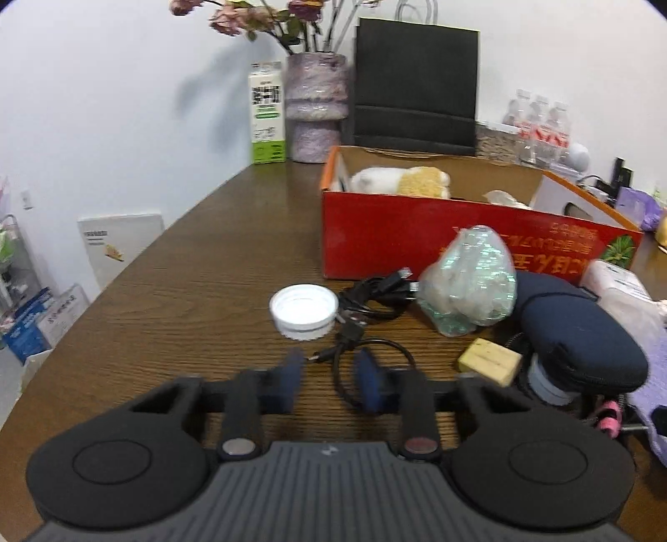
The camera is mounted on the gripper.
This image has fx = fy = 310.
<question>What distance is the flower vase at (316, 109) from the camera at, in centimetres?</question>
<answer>56</answer>
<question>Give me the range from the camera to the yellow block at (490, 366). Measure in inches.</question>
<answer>6</answer>
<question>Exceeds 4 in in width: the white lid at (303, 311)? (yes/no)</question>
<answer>no</answer>
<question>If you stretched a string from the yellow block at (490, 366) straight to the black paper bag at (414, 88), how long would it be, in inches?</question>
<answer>23</answer>
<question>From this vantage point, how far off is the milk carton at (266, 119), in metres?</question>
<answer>0.60</answer>
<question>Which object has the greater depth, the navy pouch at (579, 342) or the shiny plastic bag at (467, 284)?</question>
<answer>shiny plastic bag</answer>
